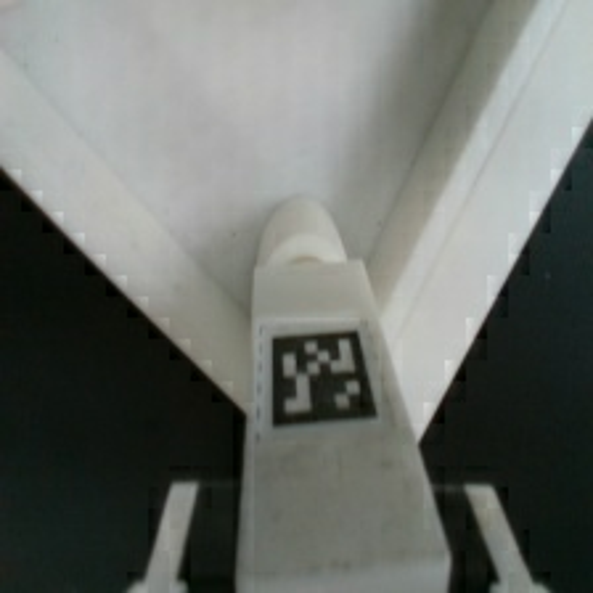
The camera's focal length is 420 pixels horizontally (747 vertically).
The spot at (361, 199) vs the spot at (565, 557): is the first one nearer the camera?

yes

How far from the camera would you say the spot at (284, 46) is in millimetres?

roughly 135 mm

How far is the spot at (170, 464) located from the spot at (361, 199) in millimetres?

roughly 97 mm

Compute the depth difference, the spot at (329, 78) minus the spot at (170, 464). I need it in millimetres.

roughly -32 mm

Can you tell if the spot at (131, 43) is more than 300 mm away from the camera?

no

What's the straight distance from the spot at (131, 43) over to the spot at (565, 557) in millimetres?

roughly 220 mm

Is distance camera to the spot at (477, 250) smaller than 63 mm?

no

